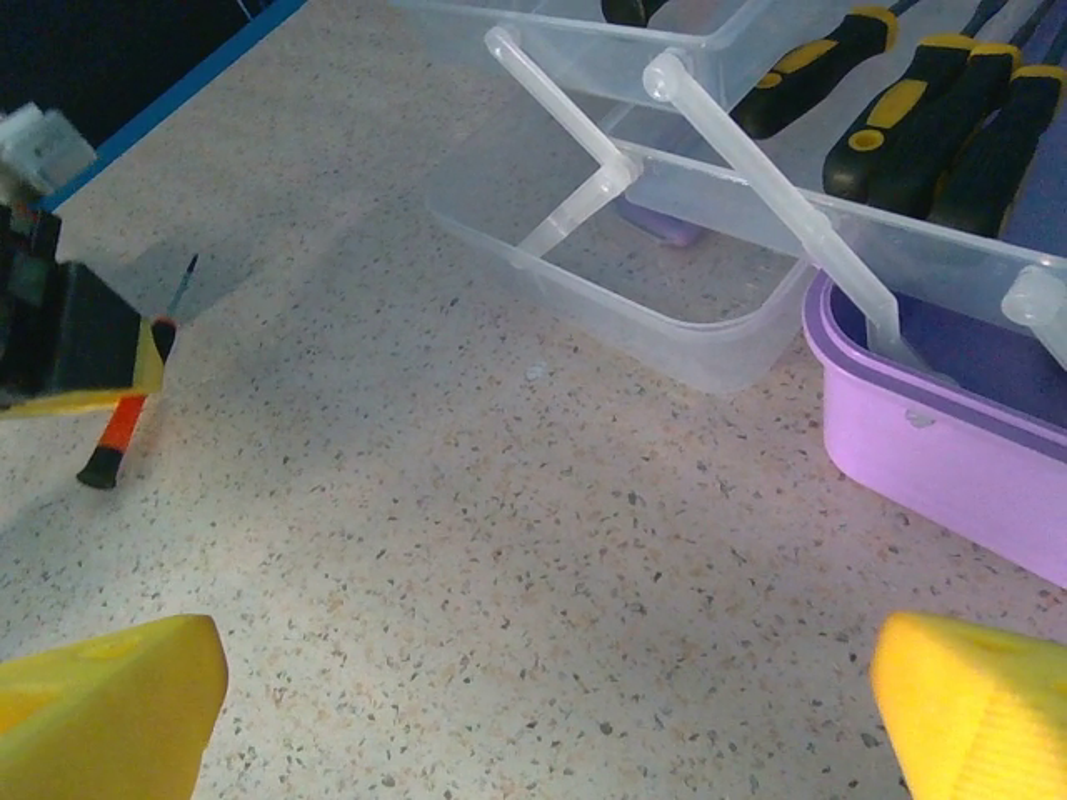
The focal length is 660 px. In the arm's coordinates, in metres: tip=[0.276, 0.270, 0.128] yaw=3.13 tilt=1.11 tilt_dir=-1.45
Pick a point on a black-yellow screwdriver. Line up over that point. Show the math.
Black-yellow screwdriver: pixel (812, 67)
Going straight down, the gripper lands at: (658, 762)
Gap right in the image ≈ 0.077 m
Gap up in the image ≈ 0.164 m
Image right, in the arm's axes = (cos(yaw), sin(yaw)) = (cos(3.13), sin(3.13)) = (-1.000, 0.012)
Image up, in the arm's axes = (-sin(yaw), cos(yaw)) = (-0.012, -1.000)
Move = gap right × image right + gap up × image up = 0.077 × (-1.000, 0.012) + 0.164 × (-0.012, -1.000) = (-0.079, -0.163) m
New position = tip + move = (0.276, 0.270) + (-0.079, -0.163) = (0.197, 0.107) m
Length of the move = √((-0.079)² + (-0.163)²) = 0.181 m
Lined up to begin with (within 0.02 m)? 0.181 ≥ 0.02, so no
